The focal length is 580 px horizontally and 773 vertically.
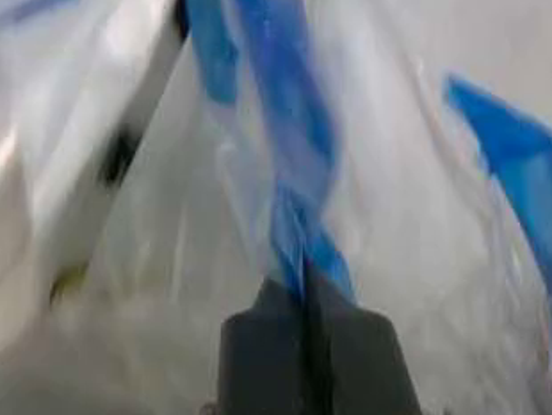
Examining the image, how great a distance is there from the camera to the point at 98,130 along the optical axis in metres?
0.284

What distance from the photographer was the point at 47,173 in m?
0.269

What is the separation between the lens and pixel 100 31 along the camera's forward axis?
29.3cm

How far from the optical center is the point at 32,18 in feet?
0.951

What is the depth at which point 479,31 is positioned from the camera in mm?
479

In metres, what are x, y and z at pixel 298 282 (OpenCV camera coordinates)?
(0.005, 0.013, 0.131)

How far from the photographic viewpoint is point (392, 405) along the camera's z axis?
96 millimetres

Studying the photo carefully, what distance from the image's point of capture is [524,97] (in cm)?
53.7

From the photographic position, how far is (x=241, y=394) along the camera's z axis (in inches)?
3.90

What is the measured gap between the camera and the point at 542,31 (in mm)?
513

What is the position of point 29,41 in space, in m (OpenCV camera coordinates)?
(-0.119, -0.060, 0.282)
